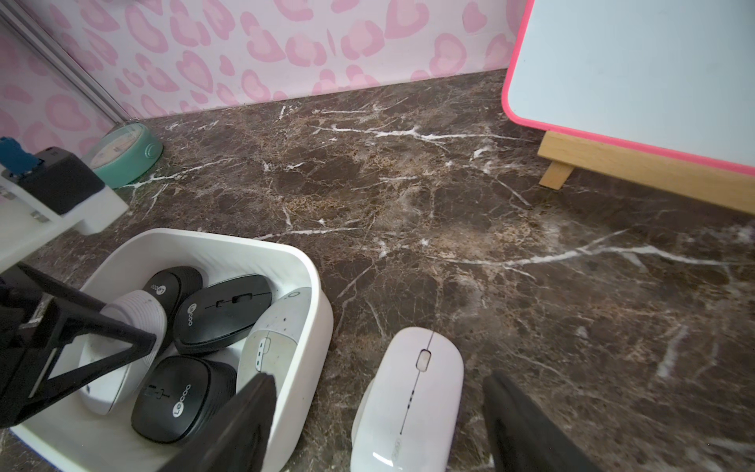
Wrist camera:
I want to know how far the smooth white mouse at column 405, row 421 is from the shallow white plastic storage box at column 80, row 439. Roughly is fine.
24 centimeters

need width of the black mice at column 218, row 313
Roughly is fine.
6 centimeters

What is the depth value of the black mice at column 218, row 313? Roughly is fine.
24 centimeters

